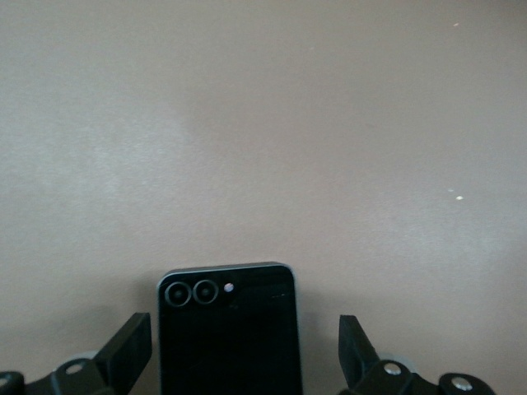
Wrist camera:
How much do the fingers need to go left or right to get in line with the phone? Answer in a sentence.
It comes to 0.7 centimeters to the left.

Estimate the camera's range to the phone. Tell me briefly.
Depth: 15.1 centimeters.

